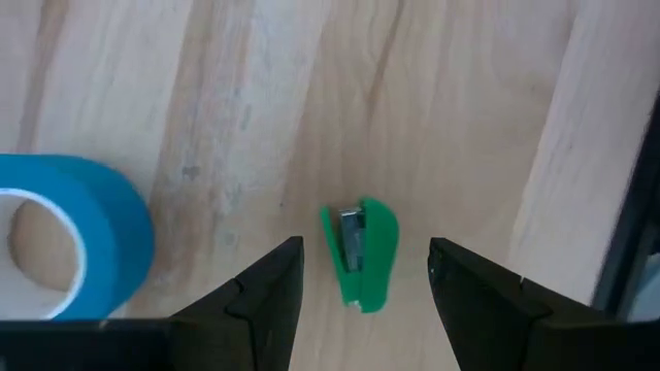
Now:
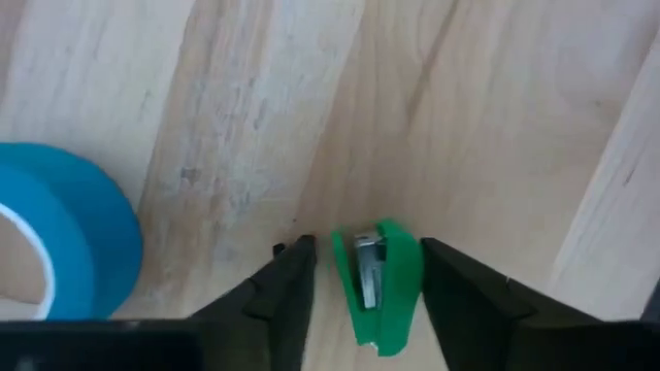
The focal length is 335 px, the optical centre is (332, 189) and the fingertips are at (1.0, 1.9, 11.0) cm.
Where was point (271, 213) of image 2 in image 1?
[261, 200]
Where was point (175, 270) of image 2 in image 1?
[182, 255]
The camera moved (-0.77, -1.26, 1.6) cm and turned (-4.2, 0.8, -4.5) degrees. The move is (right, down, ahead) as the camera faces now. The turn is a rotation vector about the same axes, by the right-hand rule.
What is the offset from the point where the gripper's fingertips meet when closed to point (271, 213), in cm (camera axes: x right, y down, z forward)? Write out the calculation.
Same point in image 1: (261, 200)
Lens distortion: small
With the camera's turn undone = (261, 200) rotated by (4.2, -0.8, 4.5) degrees = (256, 170)
Parallax in y = 170 - 213 = -43 px
Pixels from centre = 170 - 189 = -19 px
Depth = (focal length * move down - pixels from centre * move ahead) / parallax = (335 * (-1.26) - (-19) * 1.6) / (-43) = (-422.1 - (-30.4)) / (-43) = -391.7 / (-43) = 9.1 cm
Right of the camera = (x - centre x) * depth / focal length = (271 - 332) * 9.1 / 335 = -1.7 cm
Down from the camera = (y - centre y) * depth / focal length = (213 - 189) * 9.1 / 335 = 0.7 cm
From the fingertips = (right, down, depth) - fingertips = (-1.7, 0.7, 9.1) - (1.0, 1.9, 11.0) = (-2.7, -1.2, -1.9) cm
Is that point where the fingertips would close? no
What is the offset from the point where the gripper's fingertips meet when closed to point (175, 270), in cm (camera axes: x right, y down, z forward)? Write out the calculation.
Same point in image 1: (182, 255)
Lens distortion: small
With the camera's turn undone = (182, 255) rotated by (4.2, -0.8, 4.5) degrees = (174, 218)
Parallax in y = 218 - 270 = -52 px
Pixels from centre = 218 - 189 = 29 px
Depth = (focal length * move down - pixels from centre * move ahead) / parallax = (335 * (-1.26) - 29 * 1.6) / (-52) = (-422.1 - 46.4) / (-52) = -468.5 / (-52) = 9.0 cm
Right of the camera = (x - centre x) * depth / focal length = (175 - 332) * 9.0 / 335 = -4.2 cm
Down from the camera = (y - centre y) * depth / focal length = (270 - 189) * 9.0 / 335 = 2.2 cm
From the fingertips = (right, down, depth) - fingertips = (-4.2, 2.2, 9.0) - (1.0, 1.9, 11.0) = (-5.2, 0.3, -2.0) cm
Is that point where the fingertips would close? no
